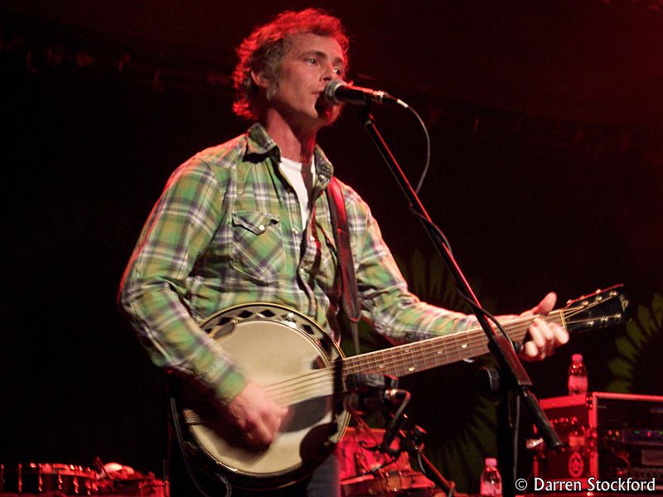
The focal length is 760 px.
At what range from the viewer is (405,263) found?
657cm

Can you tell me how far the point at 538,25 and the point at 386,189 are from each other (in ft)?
5.94

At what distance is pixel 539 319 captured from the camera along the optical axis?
2.73m

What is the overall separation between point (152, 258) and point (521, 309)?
4.94m

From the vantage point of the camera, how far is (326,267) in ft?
10.00

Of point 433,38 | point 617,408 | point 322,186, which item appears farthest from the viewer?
point 433,38

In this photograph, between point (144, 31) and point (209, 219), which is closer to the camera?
point (209, 219)

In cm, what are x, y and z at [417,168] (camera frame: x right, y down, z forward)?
(77, -72, 684)

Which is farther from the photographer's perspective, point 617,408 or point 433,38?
point 433,38

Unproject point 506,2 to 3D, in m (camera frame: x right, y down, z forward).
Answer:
(1.35, -1.89, 5.88)

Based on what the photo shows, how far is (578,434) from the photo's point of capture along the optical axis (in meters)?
5.36

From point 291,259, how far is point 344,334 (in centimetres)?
346

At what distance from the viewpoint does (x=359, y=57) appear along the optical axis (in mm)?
6609

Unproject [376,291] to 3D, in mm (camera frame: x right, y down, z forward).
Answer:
(198, 187, 3346)

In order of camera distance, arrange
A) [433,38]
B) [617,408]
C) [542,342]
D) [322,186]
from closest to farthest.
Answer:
[542,342] < [322,186] < [617,408] < [433,38]

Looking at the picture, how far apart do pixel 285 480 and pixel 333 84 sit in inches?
57.1

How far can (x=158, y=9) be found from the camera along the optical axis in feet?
18.9

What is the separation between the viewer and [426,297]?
21.7 feet

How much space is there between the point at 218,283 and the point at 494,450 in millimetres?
4627

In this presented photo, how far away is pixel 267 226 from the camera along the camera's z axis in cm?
290

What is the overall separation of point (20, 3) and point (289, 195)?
360cm

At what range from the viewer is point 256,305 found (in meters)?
2.75

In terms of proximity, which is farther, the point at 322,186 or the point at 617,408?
the point at 617,408
